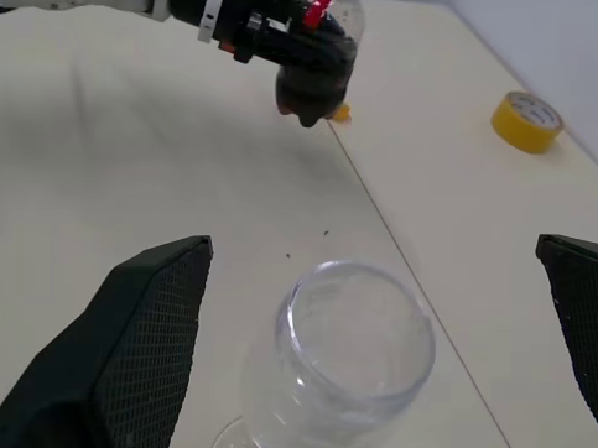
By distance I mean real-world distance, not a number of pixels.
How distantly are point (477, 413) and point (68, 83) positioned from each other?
1.541 ft

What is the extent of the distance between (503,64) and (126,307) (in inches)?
33.64

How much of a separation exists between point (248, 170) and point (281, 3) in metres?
0.16

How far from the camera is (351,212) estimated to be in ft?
1.53

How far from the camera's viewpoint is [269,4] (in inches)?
14.23

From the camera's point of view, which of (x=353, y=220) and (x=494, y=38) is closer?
(x=353, y=220)

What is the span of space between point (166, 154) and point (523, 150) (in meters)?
0.46

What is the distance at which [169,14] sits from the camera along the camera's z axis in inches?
14.75

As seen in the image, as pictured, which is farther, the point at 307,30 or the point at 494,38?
the point at 494,38

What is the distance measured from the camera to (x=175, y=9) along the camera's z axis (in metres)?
0.37

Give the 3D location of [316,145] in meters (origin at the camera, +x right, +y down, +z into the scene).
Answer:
(0.020, -0.084, 0.517)

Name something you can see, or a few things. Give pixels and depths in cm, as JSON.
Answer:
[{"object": "bottle", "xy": [331, 14], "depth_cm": 38.3}]

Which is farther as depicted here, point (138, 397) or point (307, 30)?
point (307, 30)

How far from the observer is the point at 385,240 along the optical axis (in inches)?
17.88

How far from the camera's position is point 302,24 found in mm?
367

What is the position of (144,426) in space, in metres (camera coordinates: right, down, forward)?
(-0.021, 0.028, 0.070)

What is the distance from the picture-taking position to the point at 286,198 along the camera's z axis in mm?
454

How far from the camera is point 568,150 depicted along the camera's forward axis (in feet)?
2.17
